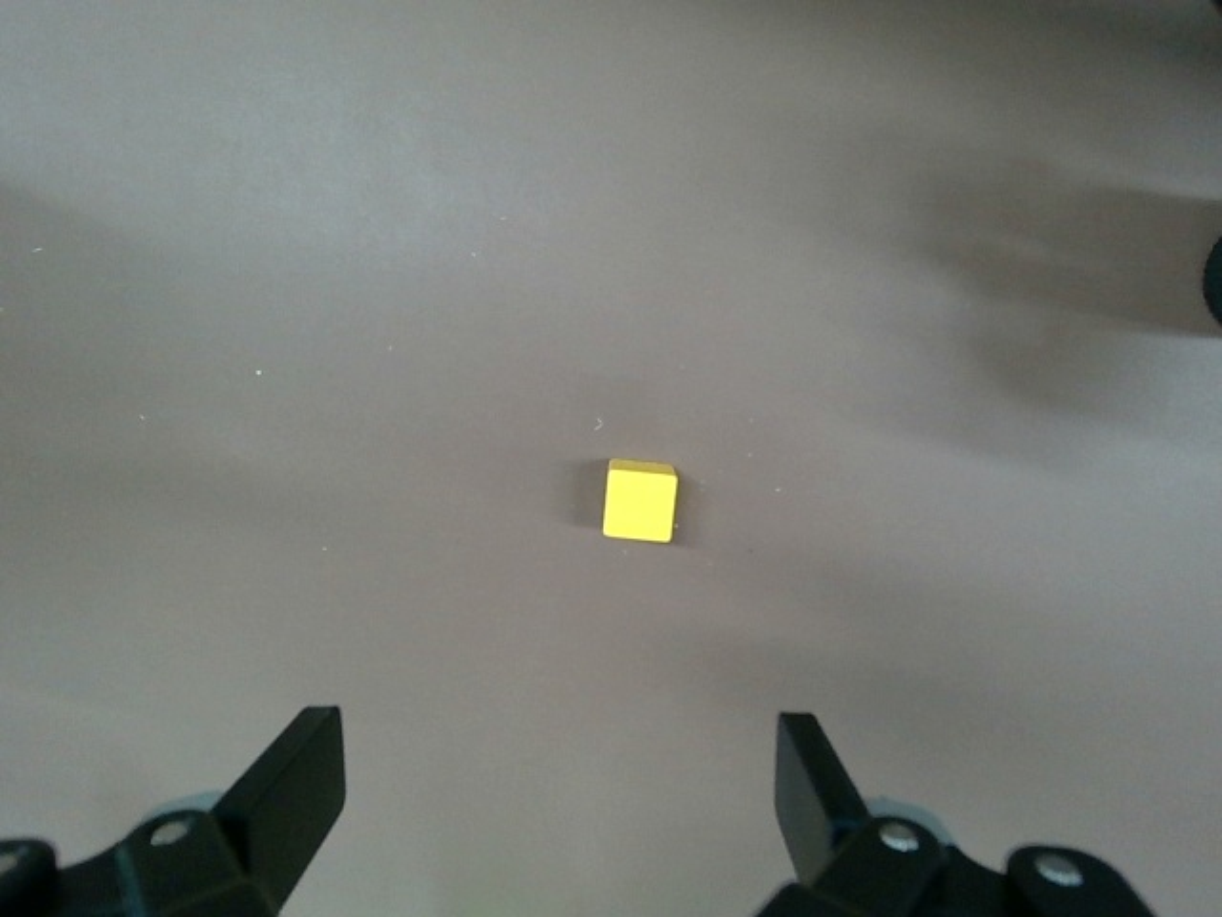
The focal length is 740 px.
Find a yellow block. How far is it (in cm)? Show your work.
Position in the image: (642, 488)
Endpoints: (636, 540), (644, 464)
Span in pixels = sqrt((644 - 636)^2 + (540 - 464)^2) = 76 px
Real span ≈ 5.5 cm
Depth = focal length * real span / span in pixels = 740 * 5.5 / 76 = 53.6 cm
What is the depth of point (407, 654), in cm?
61.0
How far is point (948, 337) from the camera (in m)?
0.555
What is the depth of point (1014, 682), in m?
0.600
